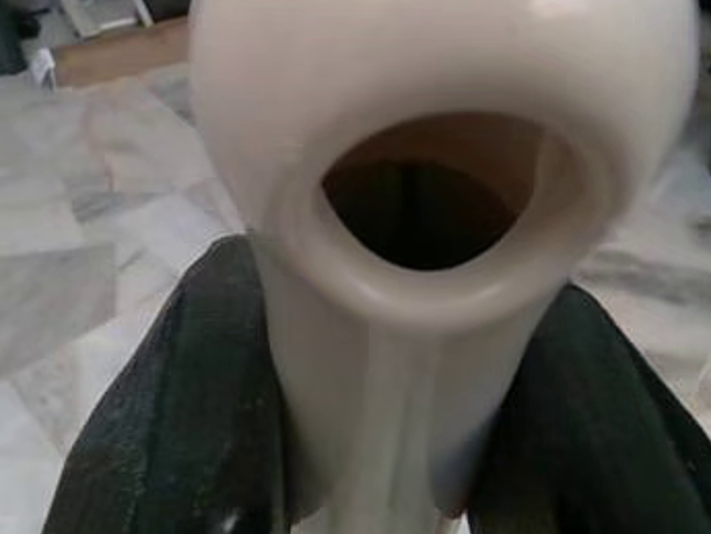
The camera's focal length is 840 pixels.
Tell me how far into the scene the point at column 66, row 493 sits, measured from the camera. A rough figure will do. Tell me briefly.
It's 7 centimeters away.
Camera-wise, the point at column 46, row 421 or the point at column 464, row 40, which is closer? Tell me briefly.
The point at column 464, row 40, I think.
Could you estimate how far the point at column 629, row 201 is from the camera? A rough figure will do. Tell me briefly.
About 7 centimeters from the camera.
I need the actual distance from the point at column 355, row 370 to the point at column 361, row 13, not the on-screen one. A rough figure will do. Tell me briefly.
Just about 3 centimeters.
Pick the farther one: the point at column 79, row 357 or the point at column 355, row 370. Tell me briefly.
The point at column 79, row 357 sits farther back.
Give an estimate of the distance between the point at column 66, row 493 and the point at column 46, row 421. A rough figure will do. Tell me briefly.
They're about 112 centimeters apart.
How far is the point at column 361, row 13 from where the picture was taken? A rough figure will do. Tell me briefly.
6 centimeters or so.
